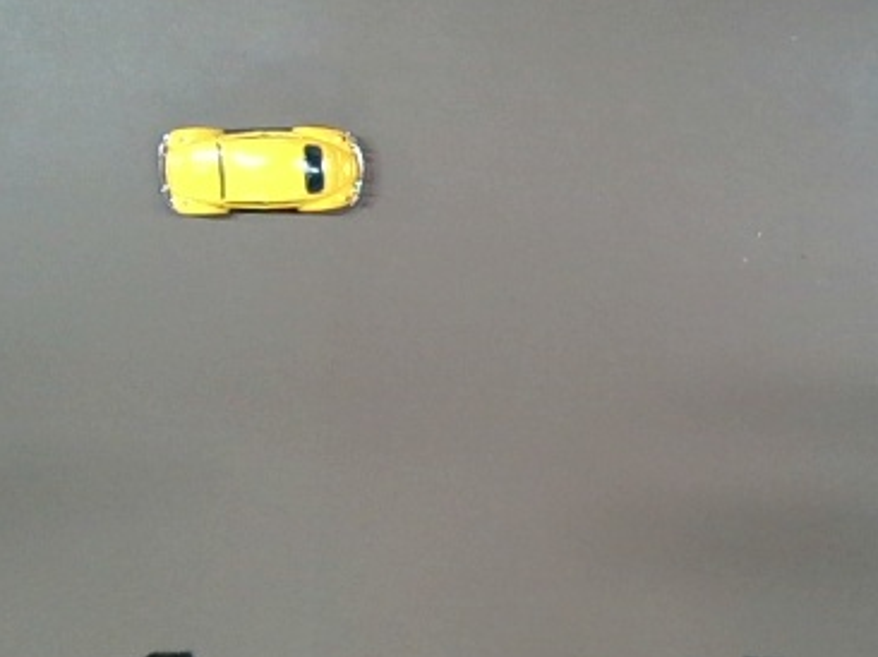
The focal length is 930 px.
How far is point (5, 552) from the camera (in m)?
0.553
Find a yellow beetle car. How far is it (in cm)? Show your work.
Location: (279, 169)
Edge pixels: (161, 171), (363, 171)
Apparent size = 363 - 161 = 202 px
Actual size ≈ 10.8 cm
Distance = focal length · actual size / apparent size = 930 · 10.8 / 202 = 49.7 cm
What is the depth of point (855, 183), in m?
0.532
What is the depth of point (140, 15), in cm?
50.4
